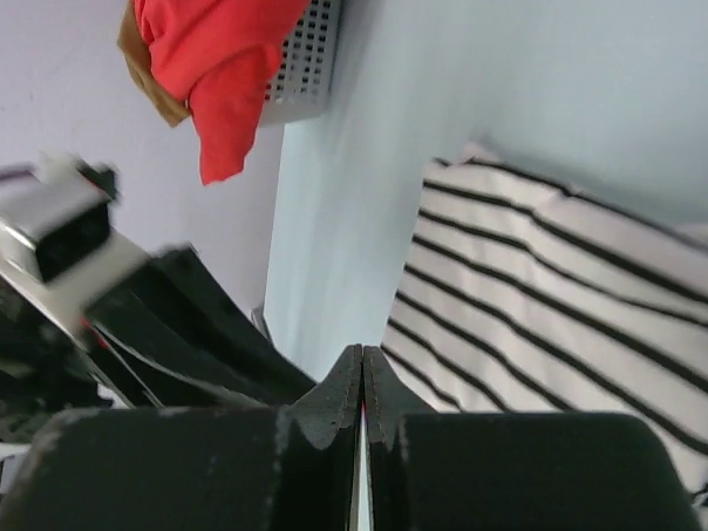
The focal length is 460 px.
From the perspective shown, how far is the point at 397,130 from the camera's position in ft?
1.26

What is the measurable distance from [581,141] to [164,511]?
0.774 feet

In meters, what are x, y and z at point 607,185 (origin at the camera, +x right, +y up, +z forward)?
(0.116, 0.037, 0.211)

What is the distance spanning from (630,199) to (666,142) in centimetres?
2.7

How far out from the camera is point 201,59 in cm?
38.0

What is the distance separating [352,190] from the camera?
1.537 ft

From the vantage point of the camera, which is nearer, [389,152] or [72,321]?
[72,321]

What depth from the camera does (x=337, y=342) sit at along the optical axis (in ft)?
1.69

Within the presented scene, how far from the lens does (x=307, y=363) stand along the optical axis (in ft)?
2.02

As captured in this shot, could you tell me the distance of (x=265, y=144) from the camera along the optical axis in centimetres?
77.2

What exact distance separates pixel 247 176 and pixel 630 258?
673 millimetres

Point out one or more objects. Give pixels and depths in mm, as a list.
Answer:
- basket (308,47): 470 mm
- red cloth (222,58): 374 mm

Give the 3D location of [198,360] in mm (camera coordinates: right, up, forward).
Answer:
(-83, -51, 250)

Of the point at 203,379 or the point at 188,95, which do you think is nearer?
the point at 203,379

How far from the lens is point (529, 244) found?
0.25 metres

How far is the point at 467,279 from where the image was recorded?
30.1cm

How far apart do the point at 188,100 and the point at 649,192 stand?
38.2 centimetres

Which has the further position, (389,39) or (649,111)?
(389,39)
